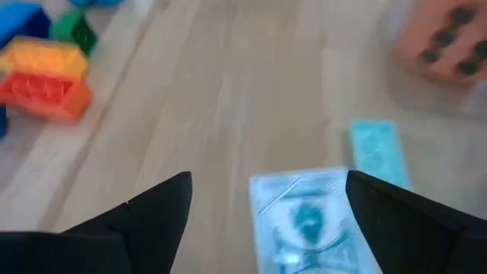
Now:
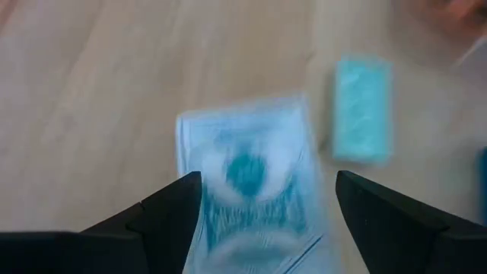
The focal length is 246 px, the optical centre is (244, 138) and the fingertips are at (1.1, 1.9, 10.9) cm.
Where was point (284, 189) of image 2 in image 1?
[338, 240]
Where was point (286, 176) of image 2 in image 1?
[339, 230]
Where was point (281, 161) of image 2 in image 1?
[335, 219]
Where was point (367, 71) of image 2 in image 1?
[376, 129]
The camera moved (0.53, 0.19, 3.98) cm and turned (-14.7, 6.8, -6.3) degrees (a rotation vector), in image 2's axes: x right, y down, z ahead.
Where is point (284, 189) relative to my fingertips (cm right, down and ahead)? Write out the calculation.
In image 1: (338, 240)
Lens distortion: too large to triangulate
Depth: about 11.8 cm
Right of the camera = (x - centre x) * depth / focal length = (284 - 244) * 11.8 / 246 = 1.9 cm
Down from the camera = (y - centre y) * depth / focal length = (189 - 138) * 11.8 / 246 = 2.4 cm
Offset = (right, down, depth) - fingertips = (1.9, 2.4, 11.8) - (1.1, 1.9, 10.9) = (0.8, 0.5, 0.9) cm
Between the fingers? maybe
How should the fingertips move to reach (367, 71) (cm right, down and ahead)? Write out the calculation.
In image 1: (376, 129)
Lens distortion: small
With the camera's turn undone = (376, 129) rotated by (14.7, -6.8, 6.3) degrees = (348, 79)
Parallax in x = 348 - 367 = -19 px
Pixels from centre = 348 - 244 = 104 px
Depth = (focal length * move right - pixels from centre * move ahead) / parallax = (246 * 0.53 - 104 * 3.98) / (-19) = (130.38 - 413.92) / (-19) = -283.54 / (-19) = 14.9 cm
Right of the camera = (x - centre x) * depth / focal length = (367 - 244) * 14.9 / 246 = 7.5 cm
Down from the camera = (y - centre y) * depth / focal length = (71 - 138) * 14.9 / 246 = -4.1 cm
Offset = (right, down, depth) - fingertips = (7.5, -4.1, 14.9) - (1.1, 1.9, 10.9) = (6.4, -6.0, 4.0) cm
Between the fingers? no
